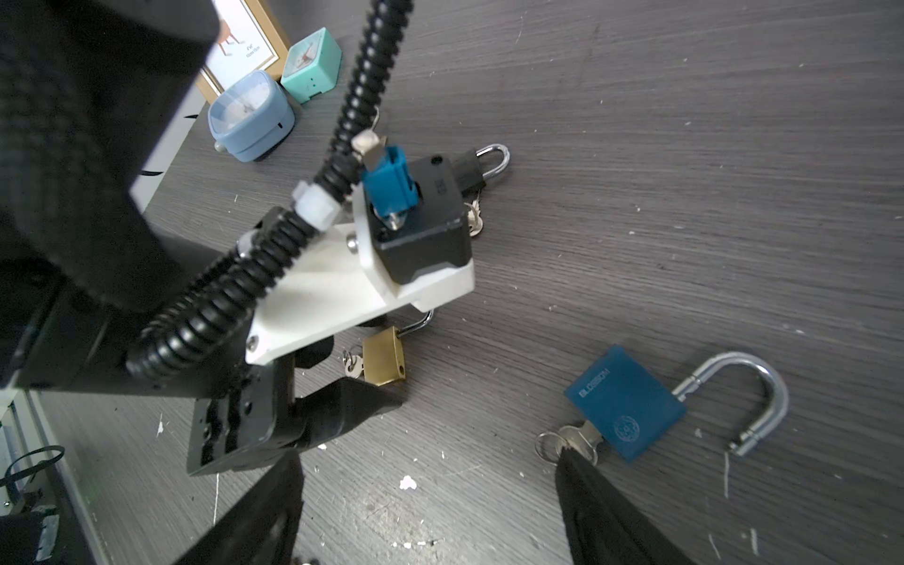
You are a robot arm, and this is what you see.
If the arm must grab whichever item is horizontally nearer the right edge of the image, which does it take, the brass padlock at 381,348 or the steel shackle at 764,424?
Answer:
The steel shackle.
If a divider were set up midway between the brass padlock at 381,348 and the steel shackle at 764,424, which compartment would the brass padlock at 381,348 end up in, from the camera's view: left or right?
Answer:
Left.
